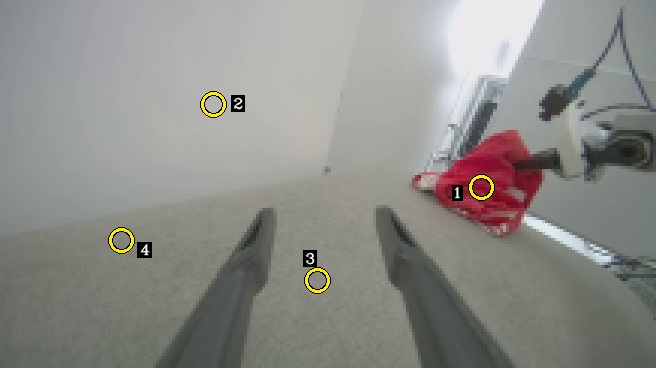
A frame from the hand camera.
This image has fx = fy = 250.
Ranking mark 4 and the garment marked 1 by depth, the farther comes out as the garment marked 1.
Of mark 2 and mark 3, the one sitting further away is mark 2.
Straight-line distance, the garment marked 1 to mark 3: 313 millimeters.
